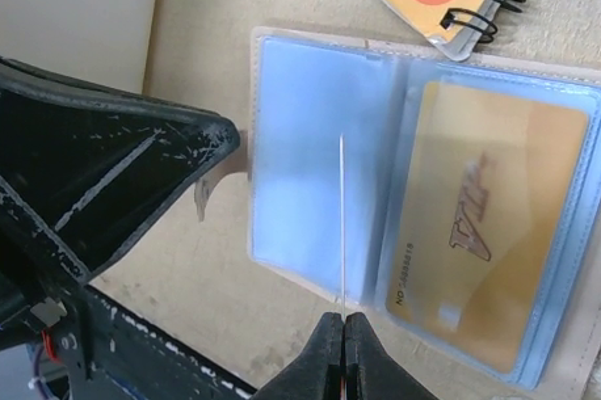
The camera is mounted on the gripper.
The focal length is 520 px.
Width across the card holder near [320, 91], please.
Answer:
3.7 inches
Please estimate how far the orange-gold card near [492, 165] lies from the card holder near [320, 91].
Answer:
2.8 inches
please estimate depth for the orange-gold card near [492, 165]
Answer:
6.3 inches
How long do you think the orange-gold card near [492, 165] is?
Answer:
3.3 inches
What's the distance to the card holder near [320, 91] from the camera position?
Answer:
7.5 inches
